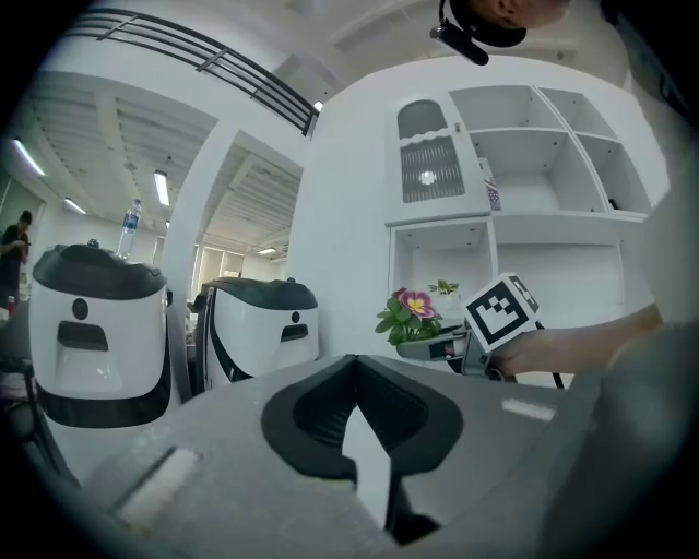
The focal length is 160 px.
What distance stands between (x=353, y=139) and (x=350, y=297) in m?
1.273

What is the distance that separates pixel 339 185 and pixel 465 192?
979 millimetres

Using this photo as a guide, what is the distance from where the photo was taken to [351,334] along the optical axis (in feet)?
2.875

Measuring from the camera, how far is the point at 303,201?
4.651ft

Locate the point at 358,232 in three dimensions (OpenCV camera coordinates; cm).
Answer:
(3.5, -26.7, 94.6)

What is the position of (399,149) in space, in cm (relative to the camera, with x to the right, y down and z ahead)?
(16.4, -45.5, 48.6)

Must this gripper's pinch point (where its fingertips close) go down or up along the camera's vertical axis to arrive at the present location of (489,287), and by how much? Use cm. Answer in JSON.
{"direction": "up", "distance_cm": 4.1}

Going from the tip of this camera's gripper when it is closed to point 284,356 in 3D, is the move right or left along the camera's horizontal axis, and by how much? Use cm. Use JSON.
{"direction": "left", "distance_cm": 30.9}

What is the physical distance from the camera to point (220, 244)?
14.762ft

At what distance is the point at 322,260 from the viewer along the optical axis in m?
1.104

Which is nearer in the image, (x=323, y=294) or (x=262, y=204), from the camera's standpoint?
(x=323, y=294)

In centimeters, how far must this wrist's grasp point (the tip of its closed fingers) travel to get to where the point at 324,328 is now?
95.1

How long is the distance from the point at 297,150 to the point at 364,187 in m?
1.159

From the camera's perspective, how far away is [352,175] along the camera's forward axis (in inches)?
41.47

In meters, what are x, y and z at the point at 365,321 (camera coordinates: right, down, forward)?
(0.065, 0.230, 0.835)

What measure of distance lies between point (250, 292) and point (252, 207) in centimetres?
296.1

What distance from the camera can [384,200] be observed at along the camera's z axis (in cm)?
49.0

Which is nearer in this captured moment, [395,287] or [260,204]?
[395,287]

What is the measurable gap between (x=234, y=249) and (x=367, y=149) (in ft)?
19.069

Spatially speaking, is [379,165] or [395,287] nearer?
[395,287]

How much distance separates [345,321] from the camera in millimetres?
912

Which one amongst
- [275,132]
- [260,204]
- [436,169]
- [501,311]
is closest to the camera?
[501,311]

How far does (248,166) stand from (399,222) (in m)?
2.071

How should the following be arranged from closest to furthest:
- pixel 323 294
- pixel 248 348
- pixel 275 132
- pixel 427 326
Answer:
pixel 427 326 < pixel 248 348 < pixel 323 294 < pixel 275 132

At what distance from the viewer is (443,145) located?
0.401 m

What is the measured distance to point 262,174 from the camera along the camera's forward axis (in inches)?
74.25

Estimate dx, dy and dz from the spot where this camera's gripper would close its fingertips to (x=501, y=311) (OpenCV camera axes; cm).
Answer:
(15.4, -1.6, 3.2)
